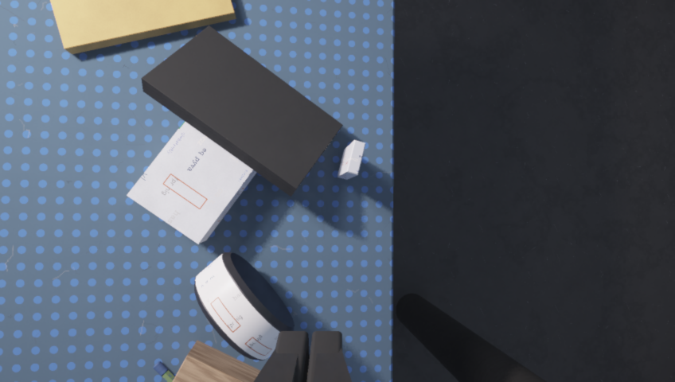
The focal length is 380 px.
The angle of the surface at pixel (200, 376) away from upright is 90 degrees.
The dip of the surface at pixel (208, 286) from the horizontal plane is 47 degrees.
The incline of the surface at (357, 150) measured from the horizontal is 1 degree.
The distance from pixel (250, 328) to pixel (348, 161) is 14.5 centimetres.
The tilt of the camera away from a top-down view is 8 degrees.
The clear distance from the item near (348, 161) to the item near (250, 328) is 11.1 centimetres.
